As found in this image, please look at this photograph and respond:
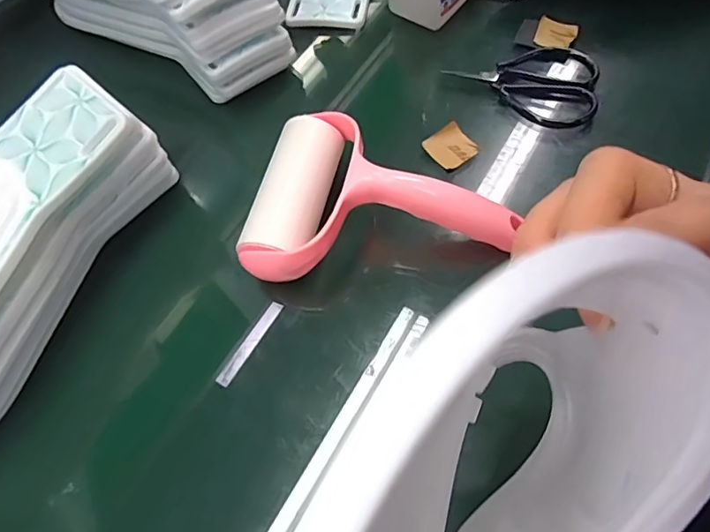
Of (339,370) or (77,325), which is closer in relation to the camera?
(339,370)

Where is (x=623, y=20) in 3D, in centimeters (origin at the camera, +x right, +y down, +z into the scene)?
(24.3, -22.3, 43.7)

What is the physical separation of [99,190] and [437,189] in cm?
20.8

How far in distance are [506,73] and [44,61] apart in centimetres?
45.8

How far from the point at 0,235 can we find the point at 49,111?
0.077 meters

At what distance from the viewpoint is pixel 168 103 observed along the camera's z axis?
51.7 centimetres

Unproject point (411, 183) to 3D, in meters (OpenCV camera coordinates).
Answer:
(0.034, -0.050, 0.307)

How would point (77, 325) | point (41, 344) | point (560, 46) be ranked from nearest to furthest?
point (41, 344) < point (560, 46) < point (77, 325)

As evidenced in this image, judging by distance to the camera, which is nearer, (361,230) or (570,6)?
(361,230)

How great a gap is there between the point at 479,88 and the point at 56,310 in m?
0.335

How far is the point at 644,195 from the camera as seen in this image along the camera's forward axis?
0.455ft

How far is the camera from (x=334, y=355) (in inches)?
12.78

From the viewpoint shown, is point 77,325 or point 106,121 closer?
point 106,121

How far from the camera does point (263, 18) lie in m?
0.369

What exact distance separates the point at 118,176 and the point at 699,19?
0.487 m

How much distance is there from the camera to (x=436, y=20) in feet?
1.392

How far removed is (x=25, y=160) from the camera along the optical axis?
1.020 ft

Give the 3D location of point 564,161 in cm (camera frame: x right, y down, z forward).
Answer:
(15.2, -7.6, 36.1)

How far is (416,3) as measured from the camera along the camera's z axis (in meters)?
0.422

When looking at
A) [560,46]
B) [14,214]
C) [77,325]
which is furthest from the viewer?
[77,325]

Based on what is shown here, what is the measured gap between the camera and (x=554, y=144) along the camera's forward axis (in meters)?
0.370

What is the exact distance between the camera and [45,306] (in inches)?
13.24

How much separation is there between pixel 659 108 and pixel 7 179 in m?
0.453
